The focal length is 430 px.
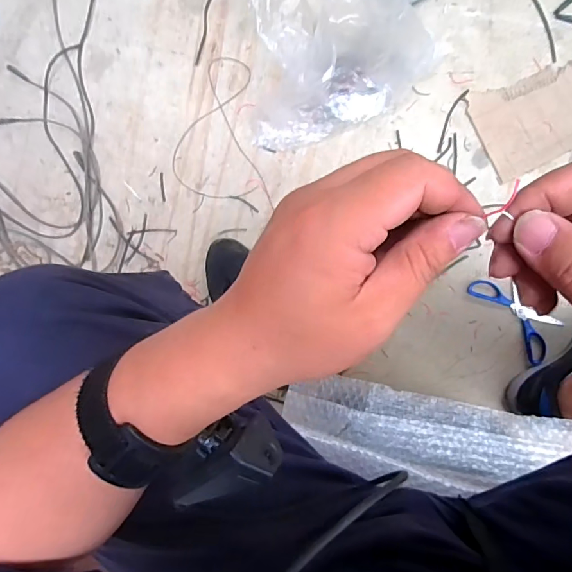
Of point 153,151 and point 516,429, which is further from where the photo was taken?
point 153,151

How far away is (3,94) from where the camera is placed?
2.778 ft

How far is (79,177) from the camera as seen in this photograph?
82.3cm

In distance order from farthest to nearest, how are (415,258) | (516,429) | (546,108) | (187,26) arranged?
(187,26)
(546,108)
(516,429)
(415,258)

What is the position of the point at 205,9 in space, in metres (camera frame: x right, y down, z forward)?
(-0.138, -0.488, 0.766)

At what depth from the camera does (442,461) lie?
0.49 meters

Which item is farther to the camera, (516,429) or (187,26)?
(187,26)

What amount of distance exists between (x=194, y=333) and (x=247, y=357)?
3.2 cm

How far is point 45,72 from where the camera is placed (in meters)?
0.83

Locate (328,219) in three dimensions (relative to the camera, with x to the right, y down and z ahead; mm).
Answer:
(16, -24, 152)

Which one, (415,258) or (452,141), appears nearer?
(415,258)

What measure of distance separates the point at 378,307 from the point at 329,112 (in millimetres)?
614

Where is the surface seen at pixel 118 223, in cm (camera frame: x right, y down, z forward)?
(-30.1, -11.4, 80.8)

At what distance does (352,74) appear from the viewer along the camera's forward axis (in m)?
0.67

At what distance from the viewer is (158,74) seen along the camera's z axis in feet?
2.58

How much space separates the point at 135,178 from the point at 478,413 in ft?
2.26

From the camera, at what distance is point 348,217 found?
15.1 cm

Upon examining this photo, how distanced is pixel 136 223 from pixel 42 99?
28.7cm

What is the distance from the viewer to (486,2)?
682 millimetres

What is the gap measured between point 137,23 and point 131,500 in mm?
810

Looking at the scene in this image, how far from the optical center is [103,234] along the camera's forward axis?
2.687 ft

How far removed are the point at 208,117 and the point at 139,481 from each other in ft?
2.26

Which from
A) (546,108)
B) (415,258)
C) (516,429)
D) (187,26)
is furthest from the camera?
(187,26)
